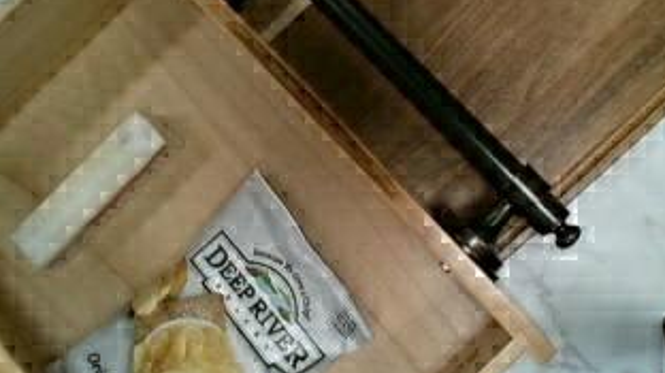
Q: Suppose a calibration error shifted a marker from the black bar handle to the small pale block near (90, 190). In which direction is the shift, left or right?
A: Left
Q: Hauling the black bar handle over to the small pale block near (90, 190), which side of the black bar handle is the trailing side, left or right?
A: Right
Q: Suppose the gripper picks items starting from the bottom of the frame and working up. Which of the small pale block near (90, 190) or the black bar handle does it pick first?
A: The small pale block
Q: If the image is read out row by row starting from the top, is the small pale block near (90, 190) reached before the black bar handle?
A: No
